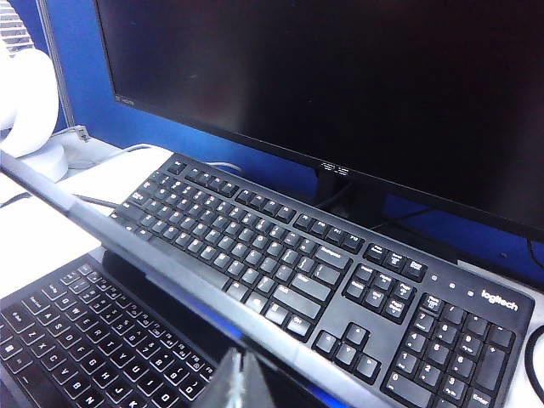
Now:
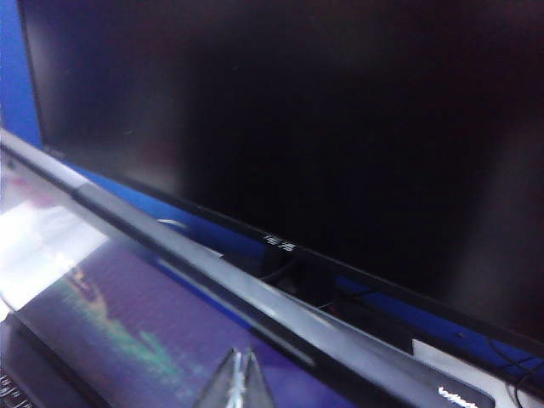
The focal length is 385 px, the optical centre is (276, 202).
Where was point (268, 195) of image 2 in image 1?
[323, 125]
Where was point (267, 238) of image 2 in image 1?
[324, 164]
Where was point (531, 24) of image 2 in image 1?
out of view
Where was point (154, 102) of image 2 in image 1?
[216, 45]
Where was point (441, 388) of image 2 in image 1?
[483, 291]
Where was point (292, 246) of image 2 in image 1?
[347, 171]
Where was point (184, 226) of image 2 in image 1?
[238, 168]
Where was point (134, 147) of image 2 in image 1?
[198, 89]
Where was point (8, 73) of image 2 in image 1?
[66, 32]
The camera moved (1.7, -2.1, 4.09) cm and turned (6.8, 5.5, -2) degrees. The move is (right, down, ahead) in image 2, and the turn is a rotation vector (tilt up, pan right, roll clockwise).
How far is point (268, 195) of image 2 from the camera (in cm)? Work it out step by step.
In image 1: (323, 125)
Lens distortion: small
With the camera's turn undone = (323, 125) rotated by (-6.8, -5.5, 2) degrees = (287, 173)
Parallax in y = 173 − 195 = -22 px
Pixels from centre = 173 − 202 = -29 px
Depth = (focal length × move down − pixels from centre × move ahead) / parallax = (385 × (-2.1) − (-29) × 4.09) / (-22) = (-808.5 − (-118.61)) / (-22) = -689.89 / (-22) = 31.4 cm
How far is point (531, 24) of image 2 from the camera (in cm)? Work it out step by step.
In image 1: out of view, so can't triangulate
Depth ≈ 18.6 cm
